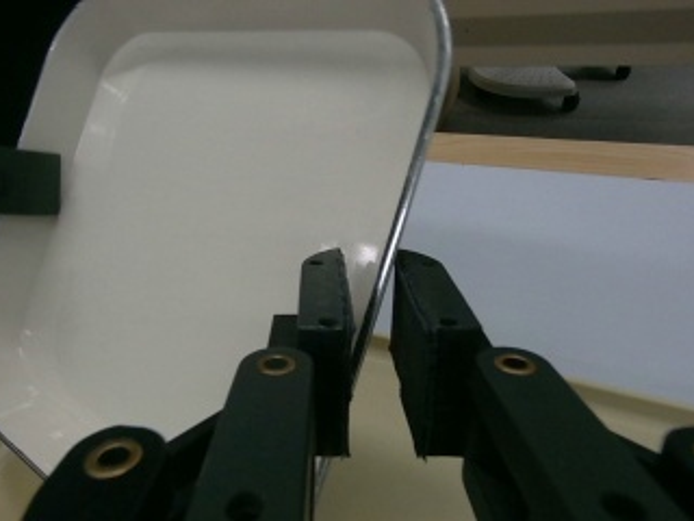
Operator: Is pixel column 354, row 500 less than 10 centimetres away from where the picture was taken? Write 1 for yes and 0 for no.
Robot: 0
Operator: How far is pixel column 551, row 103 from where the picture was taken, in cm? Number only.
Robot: 179.3
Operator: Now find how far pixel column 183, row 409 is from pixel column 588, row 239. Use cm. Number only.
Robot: 28.0
